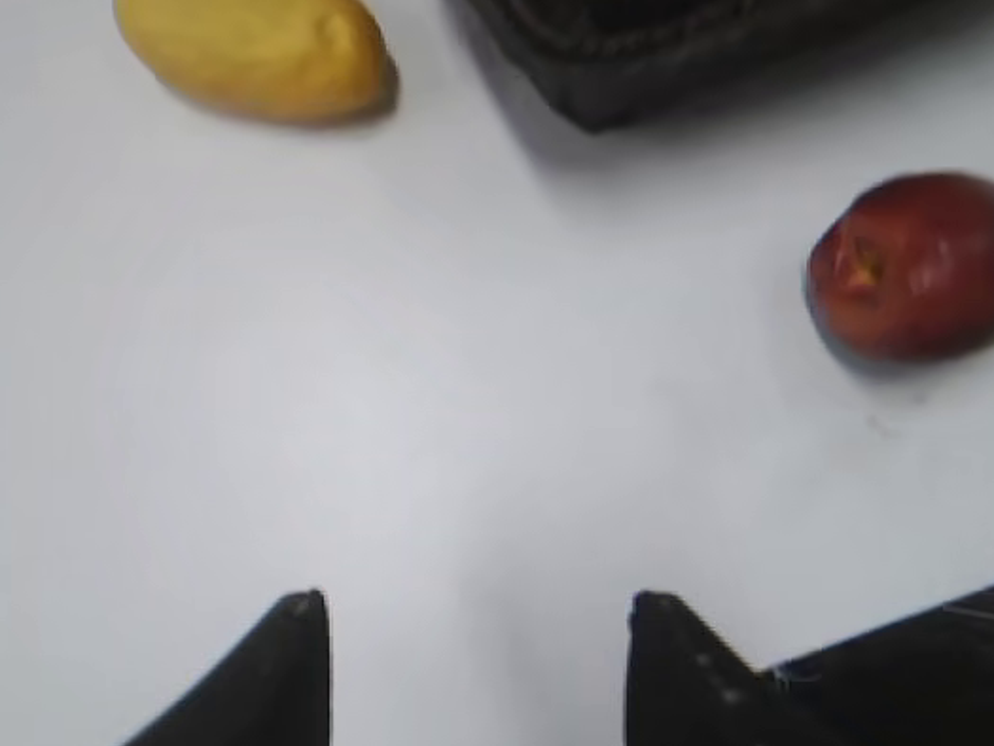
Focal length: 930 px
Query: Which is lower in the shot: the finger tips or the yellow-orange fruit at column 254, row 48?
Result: The finger tips
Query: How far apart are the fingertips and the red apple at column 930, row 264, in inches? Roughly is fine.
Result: 11 in
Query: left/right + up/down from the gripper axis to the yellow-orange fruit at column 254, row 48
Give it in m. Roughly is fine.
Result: Left: 0.09 m, up: 0.07 m
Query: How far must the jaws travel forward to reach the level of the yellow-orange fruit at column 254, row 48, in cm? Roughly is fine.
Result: 31 cm
